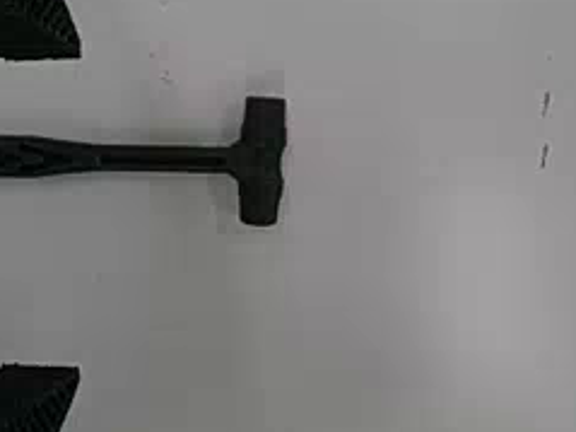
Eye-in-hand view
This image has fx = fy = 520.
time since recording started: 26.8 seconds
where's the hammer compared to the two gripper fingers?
the hammer is between the two gripper fingers, with its head reaching out past them.
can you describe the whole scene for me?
a black hammer lies on a plain light grey surface, with its handle running off the left edge. two dark, ridged gripper fingers show at the left corners. there are a few small marks on the surface, but it's otherwise mostly empty.
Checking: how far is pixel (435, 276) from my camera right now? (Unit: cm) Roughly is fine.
36 cm.
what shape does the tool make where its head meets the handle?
like a sideways letter t
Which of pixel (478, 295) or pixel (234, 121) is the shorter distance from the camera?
Pixel (234, 121).
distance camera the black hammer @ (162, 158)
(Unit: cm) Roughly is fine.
27 cm.
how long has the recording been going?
it's been going for 26.8 seconds.
